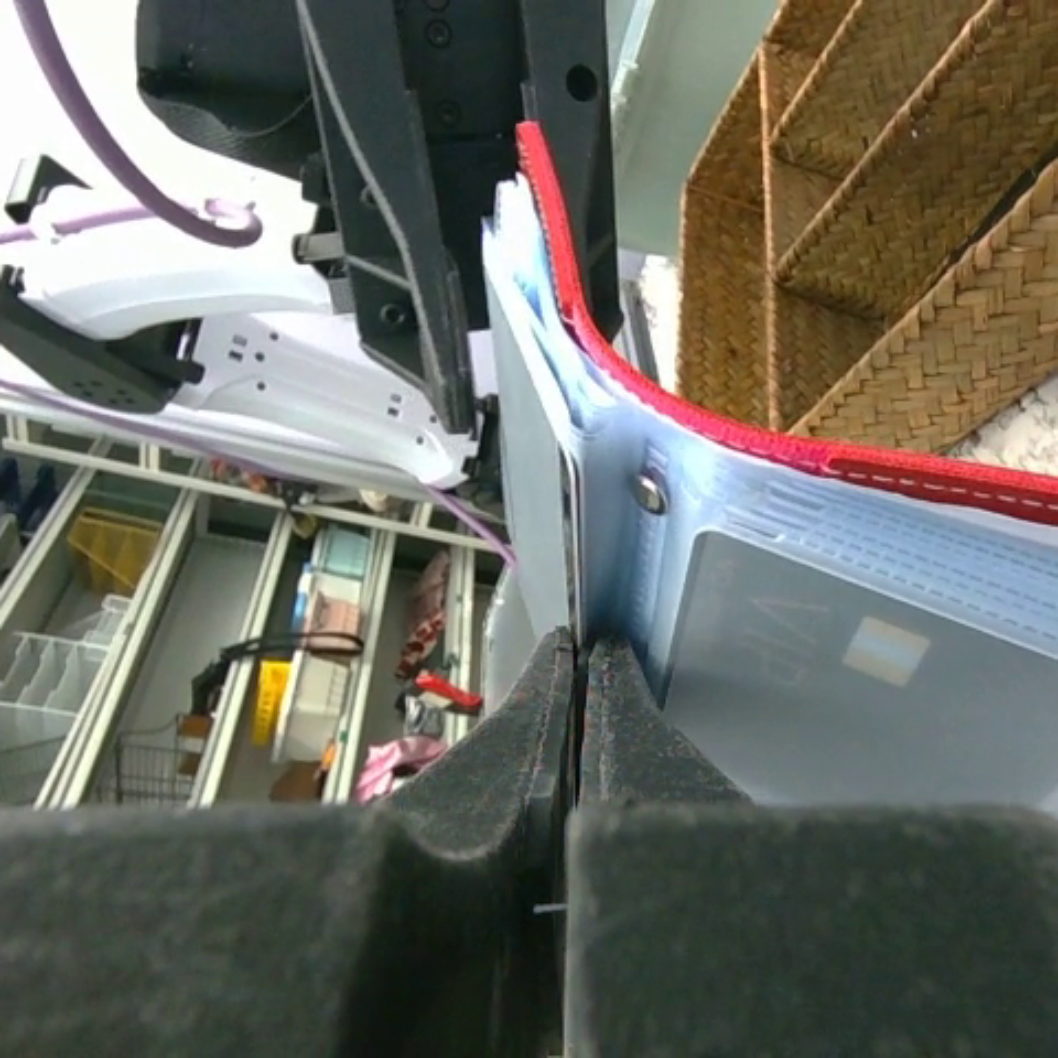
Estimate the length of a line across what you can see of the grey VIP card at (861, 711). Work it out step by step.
True span ≈ 5.6 cm
Opposite edges: (674, 642), (1056, 784)
Apparent span = sqrt((1056 - 674)^2 + (784 - 642)^2) = 408 px
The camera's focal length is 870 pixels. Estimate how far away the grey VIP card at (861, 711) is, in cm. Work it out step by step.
Distance = focal length * true span / apparent span = 870 * 5.6 / 408 = 11.9 cm
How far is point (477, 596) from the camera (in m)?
3.137
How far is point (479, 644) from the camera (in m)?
2.969
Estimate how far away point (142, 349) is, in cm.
47.9
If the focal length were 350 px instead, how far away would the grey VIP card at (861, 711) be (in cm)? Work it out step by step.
Distance = focal length * true span / apparent span = 350 * 5.6 / 408 = 4.8 cm
